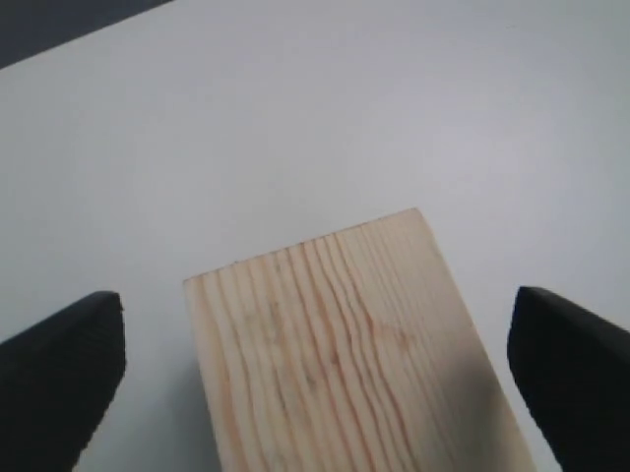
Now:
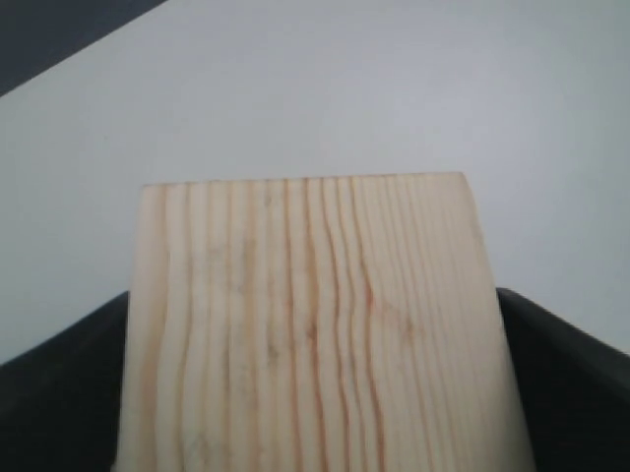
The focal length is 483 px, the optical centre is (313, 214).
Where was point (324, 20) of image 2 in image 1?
[376, 29]
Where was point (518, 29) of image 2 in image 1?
[606, 71]
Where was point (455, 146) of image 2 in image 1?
[518, 198]
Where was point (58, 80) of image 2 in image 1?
[58, 56]
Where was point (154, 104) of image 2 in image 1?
[163, 99]
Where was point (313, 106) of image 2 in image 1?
[350, 127]
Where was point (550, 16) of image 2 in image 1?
out of view
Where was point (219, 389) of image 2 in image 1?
moved
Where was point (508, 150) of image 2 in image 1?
[584, 214]
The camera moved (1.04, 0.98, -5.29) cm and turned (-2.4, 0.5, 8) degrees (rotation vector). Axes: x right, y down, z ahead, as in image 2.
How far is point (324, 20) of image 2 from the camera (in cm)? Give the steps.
Same point in image 1: (376, 29)
Lens distortion: small
Corrected for the turn = (376, 29) rotated by (2.4, -0.5, -8) degrees = (345, -1)
Disparity in x = 345 − 324 = 21 px
Pixels from centre = 345 − 313 = 32 px
Depth = (focal length × move right − pixels from centre × move ahead) / disparity = (483 × 1.04 − 32 × (-5.29)) / 21 = (502.32 − (-169.28)) / 21 = 671.6 / 21 = 32.0 cm
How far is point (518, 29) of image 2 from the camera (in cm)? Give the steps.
Same point in image 1: (606, 71)
Lens distortion: small
Corrected for the turn = (606, 71) rotated by (2.4, -0.5, -8) degrees = (580, 10)
Disparity in x = 580 − 518 = 62 px
Pixels from centre = 580 − 313 = 267 px
Depth = (focal length × move right − pixels from centre × move ahead) / disparity = (483 × 1.04 − 267 × (-5.29)) / 62 = (502.32 − (-1412.43)) / 62 = 1914.75 / 62 = 30.9 cm
